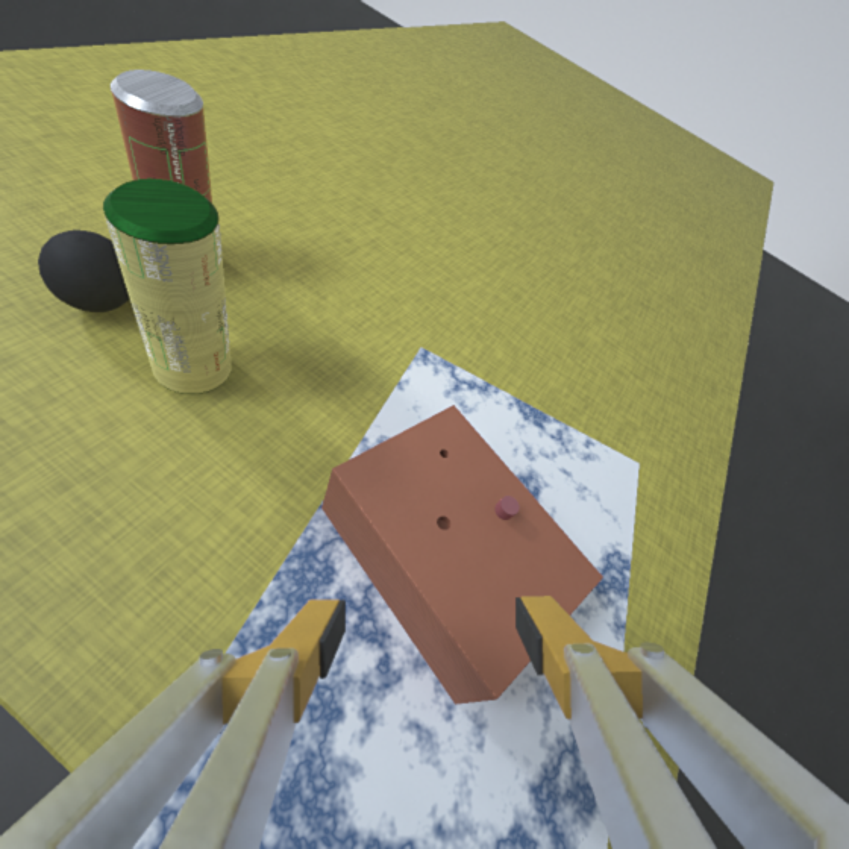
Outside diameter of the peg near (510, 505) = 1.2cm
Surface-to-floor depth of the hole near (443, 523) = 0.6cm
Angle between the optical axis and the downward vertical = 38°
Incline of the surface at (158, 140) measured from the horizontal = 90°
